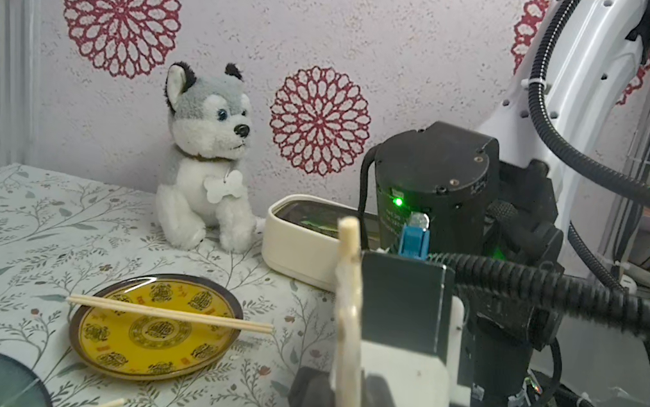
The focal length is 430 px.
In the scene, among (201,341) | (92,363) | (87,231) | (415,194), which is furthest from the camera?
(87,231)

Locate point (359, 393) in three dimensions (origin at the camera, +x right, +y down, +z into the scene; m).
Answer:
(0.007, 0.031, 0.080)

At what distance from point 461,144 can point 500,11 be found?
507 millimetres

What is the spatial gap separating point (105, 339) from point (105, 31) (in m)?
0.537

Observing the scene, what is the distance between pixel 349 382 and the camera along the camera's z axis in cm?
7.8

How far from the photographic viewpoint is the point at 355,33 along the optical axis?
0.652 m

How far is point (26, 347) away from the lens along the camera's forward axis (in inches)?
15.48

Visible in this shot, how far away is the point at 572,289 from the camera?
10.8 centimetres

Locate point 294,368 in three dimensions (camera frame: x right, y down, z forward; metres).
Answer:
(-0.026, 0.136, 0.409)

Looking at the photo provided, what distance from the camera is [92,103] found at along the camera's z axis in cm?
77.7

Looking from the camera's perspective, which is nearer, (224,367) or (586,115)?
(586,115)

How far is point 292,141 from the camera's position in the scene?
72.7 centimetres

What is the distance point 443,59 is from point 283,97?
0.264 metres

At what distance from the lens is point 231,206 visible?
23.74 inches

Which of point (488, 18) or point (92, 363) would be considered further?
point (488, 18)

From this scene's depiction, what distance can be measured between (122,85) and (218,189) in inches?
12.51

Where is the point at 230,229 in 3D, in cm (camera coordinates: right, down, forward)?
(-12.5, 2.9, 60.0)

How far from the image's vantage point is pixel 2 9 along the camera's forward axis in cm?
71.7

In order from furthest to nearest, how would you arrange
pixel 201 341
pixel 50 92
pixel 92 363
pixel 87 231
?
1. pixel 50 92
2. pixel 87 231
3. pixel 201 341
4. pixel 92 363

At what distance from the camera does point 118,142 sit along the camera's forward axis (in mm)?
791

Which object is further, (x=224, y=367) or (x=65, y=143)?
(x=65, y=143)

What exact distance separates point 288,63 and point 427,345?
24.88 inches

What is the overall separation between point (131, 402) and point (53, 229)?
307mm
